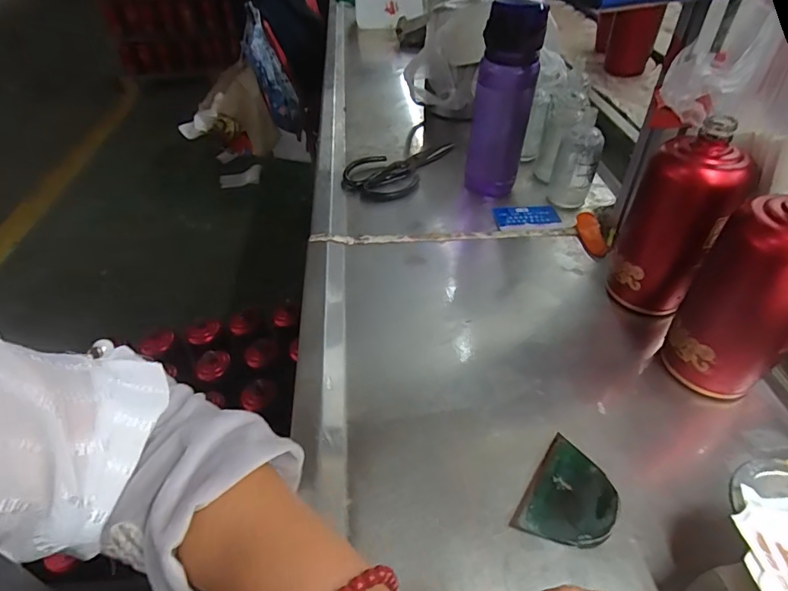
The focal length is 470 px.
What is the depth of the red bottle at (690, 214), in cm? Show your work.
Edges: (737, 120), (619, 304)
Actual span ≈ 20.7 cm
Apparent span = sqrt((737 - 619)^2 + (304 - 120)^2) = 219 px
Distance from the camera = focal length * actual span / apparent span = 470 * 20.7 / 219 = 44.4 cm
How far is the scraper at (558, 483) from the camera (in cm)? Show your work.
Edges: (559, 432), (512, 527)
Actual span ≈ 7.7 cm
Apparent span = sqrt((559 - 512)^2 + (527 - 432)^2) = 106 px
Distance from the camera = focal length * actual span / apparent span = 470 * 7.7 / 106 = 34.1 cm
